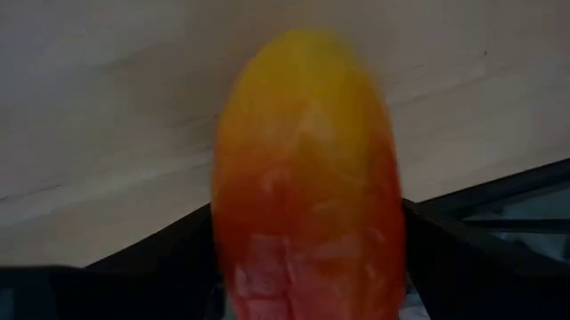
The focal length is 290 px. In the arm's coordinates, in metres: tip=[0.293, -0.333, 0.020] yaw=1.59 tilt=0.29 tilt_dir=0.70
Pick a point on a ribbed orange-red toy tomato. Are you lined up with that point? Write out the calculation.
Ribbed orange-red toy tomato: pixel (309, 216)
Going straight down, the gripper lands at: (313, 212)
Gap right in the picture ≈ -0.009 m
Gap up in the picture ≈ 0.022 m
Picture right, in the arm's axes = (cos(yaw), sin(yaw)) = (cos(1.59), sin(1.59)) = (-0.019, 1.000)
Picture up, in the arm's axes = (-sin(yaw), cos(yaw)) = (-1.000, -0.019)
Move = gap right × picture right + gap up × picture up = -0.009 × (-0.019, 1.000) + 0.022 × (-1.000, -0.019) = (-0.022, -0.009) m
Goal = tip + move = (0.293, -0.333) + (-0.022, -0.009) = (0.271, -0.342) m
Length of the move = √((-0.022)² + (-0.009)²) = 0.024 m
Lined up (within 0.02 m)? 0.024 ≥ 0.02, so no
